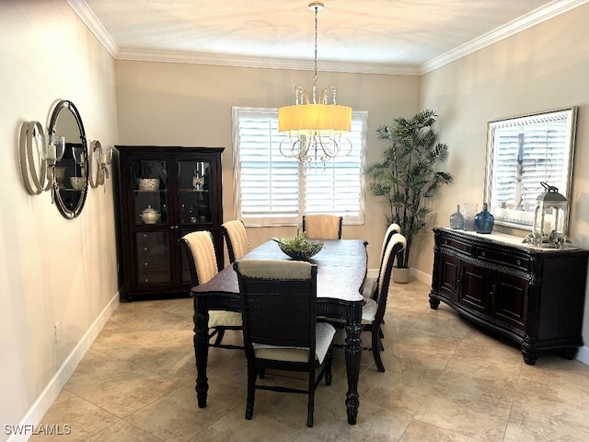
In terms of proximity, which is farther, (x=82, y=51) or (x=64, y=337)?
(x=82, y=51)

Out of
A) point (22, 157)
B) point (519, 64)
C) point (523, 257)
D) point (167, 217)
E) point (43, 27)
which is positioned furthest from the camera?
point (167, 217)

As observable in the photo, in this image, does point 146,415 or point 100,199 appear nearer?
point 146,415

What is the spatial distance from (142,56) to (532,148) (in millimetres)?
4330

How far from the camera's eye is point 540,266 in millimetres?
3148

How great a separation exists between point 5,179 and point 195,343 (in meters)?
1.39

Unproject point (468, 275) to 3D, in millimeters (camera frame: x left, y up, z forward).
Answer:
(-1682, -528, 3943)

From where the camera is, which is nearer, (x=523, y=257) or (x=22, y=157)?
(x=22, y=157)

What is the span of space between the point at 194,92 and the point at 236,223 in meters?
2.01

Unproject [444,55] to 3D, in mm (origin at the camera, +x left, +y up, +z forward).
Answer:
(-1819, 1997, 4941)

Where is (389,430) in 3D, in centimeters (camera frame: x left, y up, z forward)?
(-56, -122, 238)

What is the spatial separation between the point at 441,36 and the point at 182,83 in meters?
3.01

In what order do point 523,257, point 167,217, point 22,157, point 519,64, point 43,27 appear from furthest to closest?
1. point 167,217
2. point 519,64
3. point 523,257
4. point 43,27
5. point 22,157

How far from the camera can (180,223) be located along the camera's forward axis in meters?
4.76

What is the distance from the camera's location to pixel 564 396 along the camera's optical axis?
9.04ft

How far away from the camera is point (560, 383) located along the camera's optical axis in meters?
2.93

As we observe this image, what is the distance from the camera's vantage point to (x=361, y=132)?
5.55 meters

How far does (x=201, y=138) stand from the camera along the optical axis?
16.9 ft

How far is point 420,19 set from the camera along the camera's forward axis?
3.78 m

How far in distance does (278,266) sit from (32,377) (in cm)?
160

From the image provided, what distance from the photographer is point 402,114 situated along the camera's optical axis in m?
5.68

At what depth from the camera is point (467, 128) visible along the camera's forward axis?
466 centimetres

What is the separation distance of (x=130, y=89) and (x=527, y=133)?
434cm
